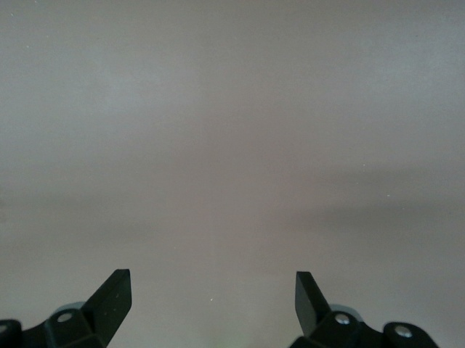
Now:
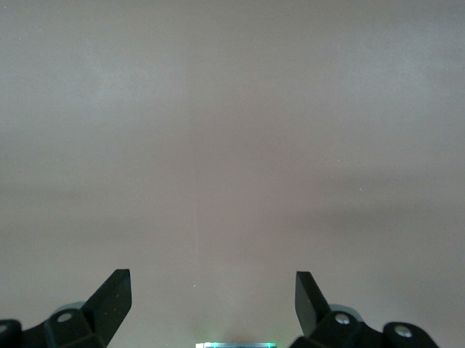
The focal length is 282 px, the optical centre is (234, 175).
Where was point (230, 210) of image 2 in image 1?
[248, 220]
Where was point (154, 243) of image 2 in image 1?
[168, 256]
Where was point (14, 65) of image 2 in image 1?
[21, 74]
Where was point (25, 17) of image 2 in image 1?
[31, 23]
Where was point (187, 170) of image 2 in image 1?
[201, 178]
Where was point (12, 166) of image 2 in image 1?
[22, 178]
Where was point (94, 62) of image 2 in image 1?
[103, 68]
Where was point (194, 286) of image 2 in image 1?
[211, 300]
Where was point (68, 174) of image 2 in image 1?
[79, 185]
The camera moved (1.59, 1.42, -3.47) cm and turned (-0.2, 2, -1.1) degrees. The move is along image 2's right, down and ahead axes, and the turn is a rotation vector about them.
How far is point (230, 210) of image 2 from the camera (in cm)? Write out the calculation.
Same point in image 1: (248, 220)
Lens distortion: small
Corrected for the turn = (248, 220) rotated by (0.2, -2, 1.1) degrees = (237, 219)
Parallax in y = 219 - 210 = 9 px, too small to triangulate
Depth ≈ 60.9 cm
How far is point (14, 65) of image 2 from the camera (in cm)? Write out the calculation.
Same point in image 1: (21, 74)
Lens distortion: small
Corrected for the turn = (21, 74) rotated by (0.2, -2, 1.1) degrees = (7, 66)
Parallax in x = 7 - 14 = -7 px, too small to triangulate
Depth ≈ 55.9 cm
